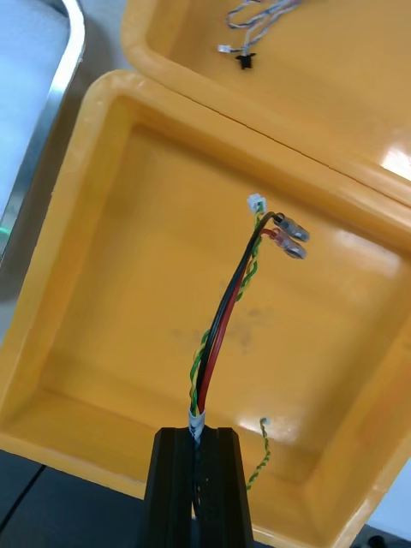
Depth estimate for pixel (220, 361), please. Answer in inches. 12.8
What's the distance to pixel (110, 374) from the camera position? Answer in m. 0.329
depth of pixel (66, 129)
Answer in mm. 277
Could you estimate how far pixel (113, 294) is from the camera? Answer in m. 0.310
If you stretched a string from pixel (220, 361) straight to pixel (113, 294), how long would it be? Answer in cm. 12.0
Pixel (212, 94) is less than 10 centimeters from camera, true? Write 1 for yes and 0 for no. 0
